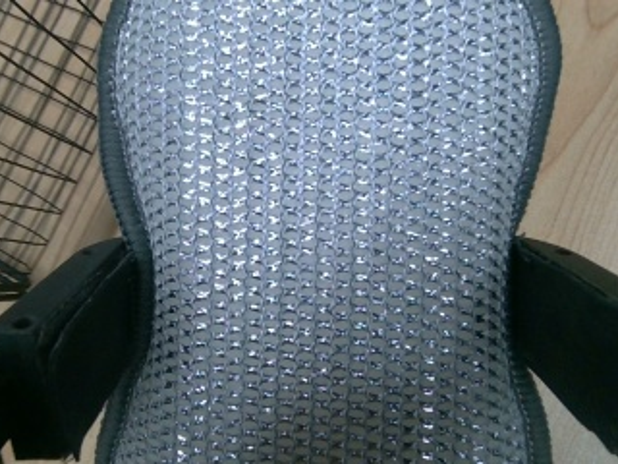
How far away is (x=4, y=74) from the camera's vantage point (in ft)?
0.574

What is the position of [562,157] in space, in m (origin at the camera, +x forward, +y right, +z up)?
(0.155, 0.089, 0.026)

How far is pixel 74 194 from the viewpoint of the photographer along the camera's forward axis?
170mm

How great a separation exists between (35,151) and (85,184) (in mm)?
29

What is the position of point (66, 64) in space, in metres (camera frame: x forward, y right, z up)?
(0.173, -0.105, 0.073)

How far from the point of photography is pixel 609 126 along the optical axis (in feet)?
0.505

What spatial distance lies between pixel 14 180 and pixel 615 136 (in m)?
0.235

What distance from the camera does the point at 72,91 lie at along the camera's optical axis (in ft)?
0.566

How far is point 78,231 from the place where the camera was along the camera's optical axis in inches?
6.66

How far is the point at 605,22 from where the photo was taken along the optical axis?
0.511 ft

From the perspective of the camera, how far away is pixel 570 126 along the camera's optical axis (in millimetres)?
155

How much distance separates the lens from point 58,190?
0.171 metres

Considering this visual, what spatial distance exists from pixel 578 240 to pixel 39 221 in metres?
0.209

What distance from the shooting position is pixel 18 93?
6.84 inches

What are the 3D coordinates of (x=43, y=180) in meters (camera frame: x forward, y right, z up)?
(0.171, -0.115, 0.022)
